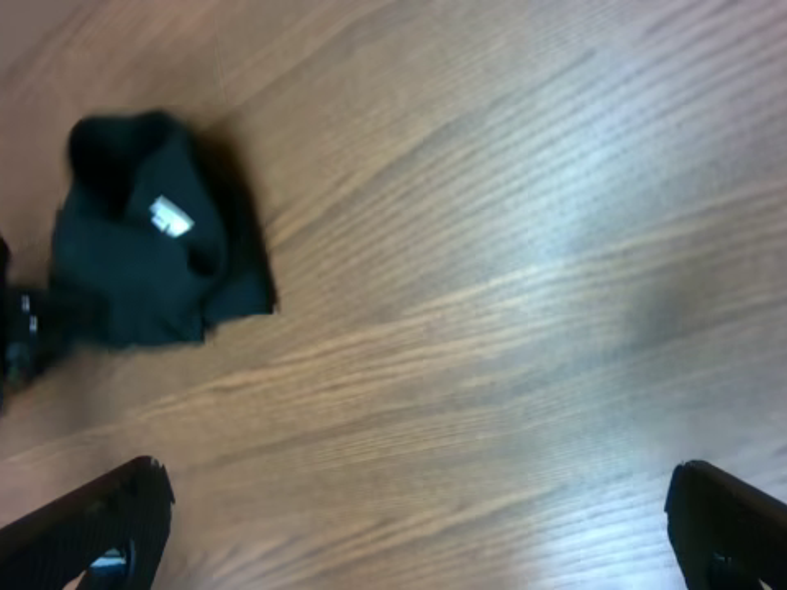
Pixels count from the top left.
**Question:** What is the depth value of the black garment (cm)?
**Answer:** 45.2cm

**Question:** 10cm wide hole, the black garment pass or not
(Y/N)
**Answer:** N

